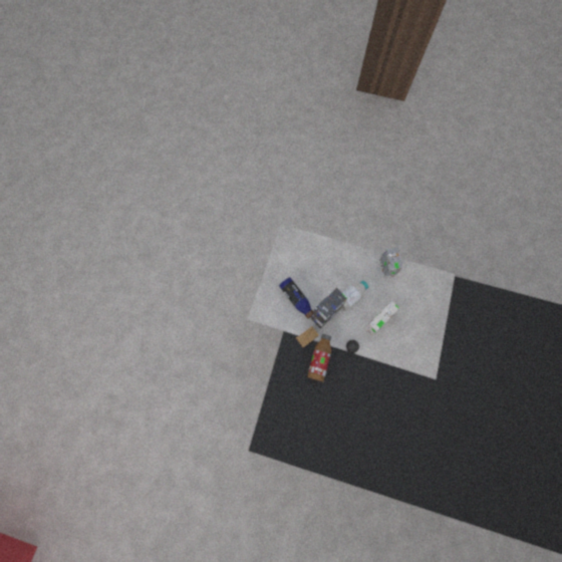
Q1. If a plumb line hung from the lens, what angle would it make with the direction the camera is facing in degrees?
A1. 18

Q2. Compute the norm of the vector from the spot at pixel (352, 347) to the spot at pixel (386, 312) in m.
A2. 0.141

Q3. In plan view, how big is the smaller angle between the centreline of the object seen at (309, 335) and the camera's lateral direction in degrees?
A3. 36

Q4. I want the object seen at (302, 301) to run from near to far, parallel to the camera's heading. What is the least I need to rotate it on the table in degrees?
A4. 36

